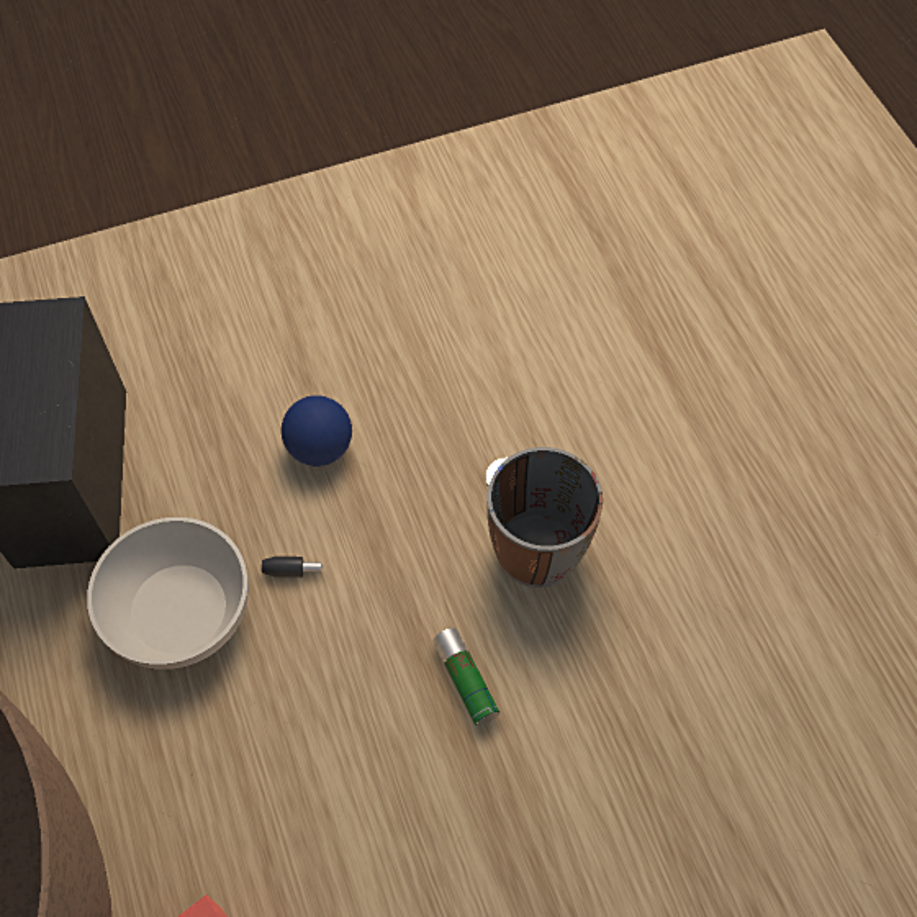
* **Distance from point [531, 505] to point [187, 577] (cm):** 19.0
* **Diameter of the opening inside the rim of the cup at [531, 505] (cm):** 5.4
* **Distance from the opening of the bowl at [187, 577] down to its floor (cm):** 2.7
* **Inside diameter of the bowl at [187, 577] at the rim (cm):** 7.7
